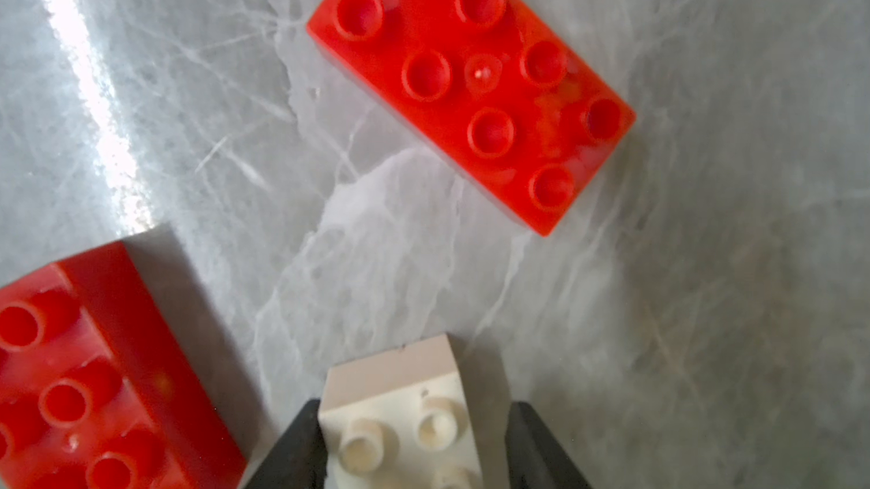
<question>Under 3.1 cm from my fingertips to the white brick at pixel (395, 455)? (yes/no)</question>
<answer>yes</answer>
